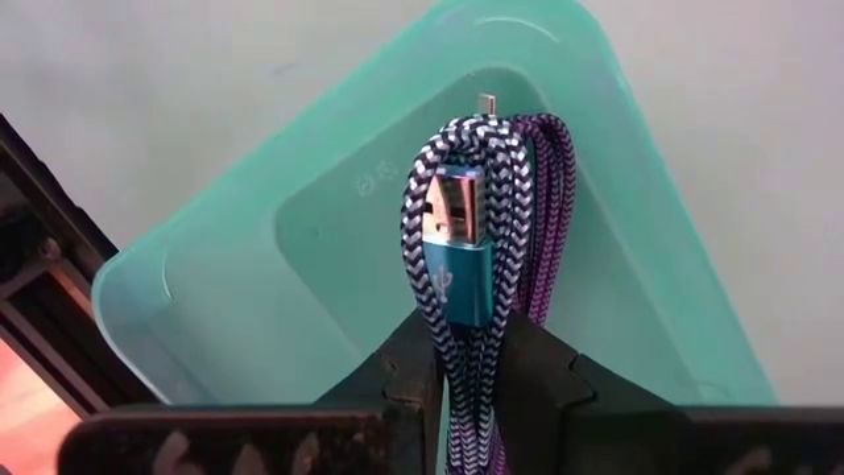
**Where is the translucent teal bin at pixel column 253, row 297 left-right relative to the gripper fingers, and how far?**
left: 3.2 in

**Given the gripper's current pointing direction, how far ahead of the fingertips is the translucent teal bin at pixel column 253, row 297?**
about 2.4 in

